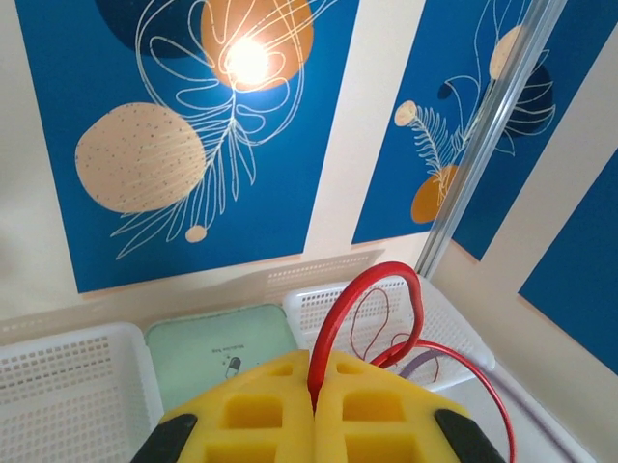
Could you estimate how far the spot at [588, 282] is from the camera? No need to be exact. Reply in plain English. In this image, the depth of the spot at [588, 282] is roughly 0.71m.
Depth order question: does the spot at [289, 308] come after the spot at [1, 253] going away from the camera? (yes/no) Yes
If I drew a straight line from the spot at [469, 92] to the spot at [1, 253], how long would it be? No need to be exact. Reply in plain English. The 3D distance between the spot at [469, 92] and the spot at [1, 253] comes to 0.85m.
How far away from the viewer does the spot at [340, 241] sit? No need to be exact. Reply in plain English. In camera coordinates, the spot at [340, 241] has a depth of 0.84m.
Is the spot at [469, 92] or the spot at [105, 436] the nearer one? Reply in plain English. Between the spot at [469, 92] and the spot at [105, 436], the one closer to the camera is the spot at [105, 436].
